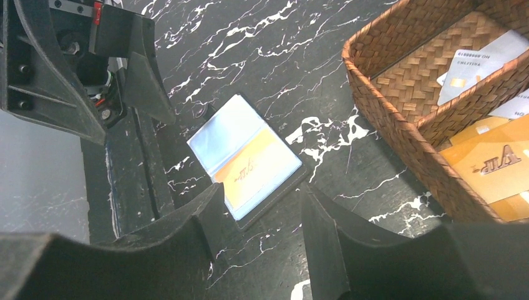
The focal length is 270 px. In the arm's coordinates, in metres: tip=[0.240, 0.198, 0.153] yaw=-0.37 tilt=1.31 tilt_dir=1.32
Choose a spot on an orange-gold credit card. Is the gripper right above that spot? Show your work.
Orange-gold credit card: at (259, 162)
Going straight down, the gripper lands at: (320, 224)
Gap right in the picture ~ -0.060 m
Gap up in the picture ~ 0.072 m
Picture right, in the arm's axes = (cos(yaw), sin(yaw)) = (cos(-0.37), sin(-0.37)) = (0.932, -0.362)
Picture up, in the arm's axes = (-sin(yaw), cos(yaw)) = (0.362, 0.932)
Move = gap right * picture right + gap up * picture up = -0.060 * (0.932, -0.362) + 0.072 * (0.362, 0.932) = (-0.030, 0.089) m
Goal = tip + move = (0.240, 0.198) + (-0.030, 0.089) = (0.210, 0.287) m
Length of the move = sqrt((-0.030)**2 + 0.089**2) = 0.094 m
Lined up (within 0.02 m)? 0.094 >= 0.02, so no
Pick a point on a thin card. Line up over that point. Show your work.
Thin card: at (475, 65)
Going straight down, the gripper lands at: (320, 224)
Gap right in the picture ~ 0.162 m
Gap up in the picture ~ 0.132 m
Picture right, in the arm's axes = (cos(yaw), sin(yaw)) = (cos(-0.37), sin(-0.37)) = (0.932, -0.362)
Picture up, in the arm's axes = (-sin(yaw), cos(yaw)) = (0.362, 0.932)
Move = gap right * picture right + gap up * picture up = 0.162 * (0.932, -0.362) + 0.132 * (0.362, 0.932) = (0.199, 0.064) m
Goal = tip + move = (0.240, 0.198) + (0.199, 0.064) = (0.439, 0.262) m
Length of the move = sqrt(0.199**2 + 0.064**2) = 0.209 m
Lined up before the move (within 0.02 m)? 0.209 >= 0.02, so no
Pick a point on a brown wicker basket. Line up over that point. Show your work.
Brown wicker basket: at (397, 54)
Going straight down, the gripper lands at: (320, 224)
Gap right in the picture ~ 0.101 m
Gap up in the picture ~ 0.160 m
Picture right, in the arm's axes = (cos(yaw), sin(yaw)) = (cos(-0.37), sin(-0.37)) = (0.932, -0.362)
Picture up, in the arm's axes = (-sin(yaw), cos(yaw)) = (0.362, 0.932)
Move = gap right * picture right + gap up * picture up = 0.101 * (0.932, -0.362) + 0.160 * (0.362, 0.932) = (0.152, 0.113) m
Goal = tip + move = (0.240, 0.198) + (0.152, 0.113) = (0.392, 0.311) m
Length of the move = sqrt(0.152**2 + 0.113**2) = 0.189 m
Lined up before the move (within 0.02 m)? 0.189 >= 0.02, so no
